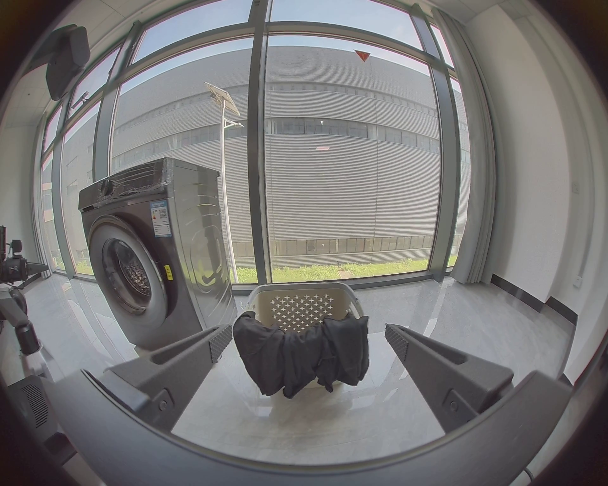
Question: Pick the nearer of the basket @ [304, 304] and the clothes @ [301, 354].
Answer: clothes

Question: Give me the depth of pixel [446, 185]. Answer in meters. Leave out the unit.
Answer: 1.041

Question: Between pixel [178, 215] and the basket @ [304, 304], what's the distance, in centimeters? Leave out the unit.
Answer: 57.3

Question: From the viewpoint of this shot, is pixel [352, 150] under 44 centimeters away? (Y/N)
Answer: N

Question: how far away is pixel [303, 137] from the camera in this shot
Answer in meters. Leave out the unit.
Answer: 0.940

